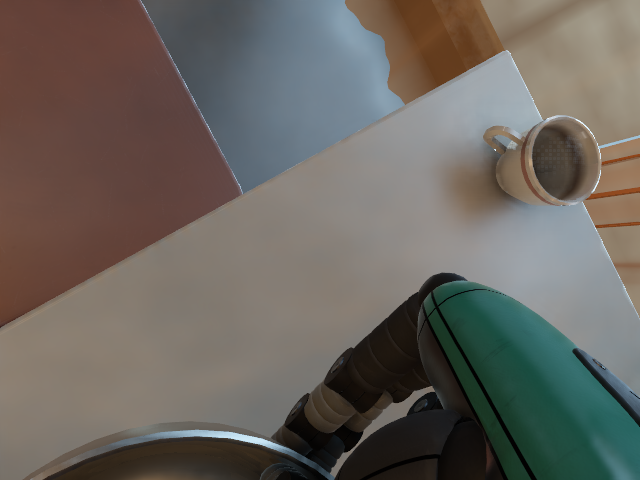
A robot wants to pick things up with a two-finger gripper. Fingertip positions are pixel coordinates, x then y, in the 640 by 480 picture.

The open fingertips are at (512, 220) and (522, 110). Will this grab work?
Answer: Yes

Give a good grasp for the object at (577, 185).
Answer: [[514, 113], [542, 225]]

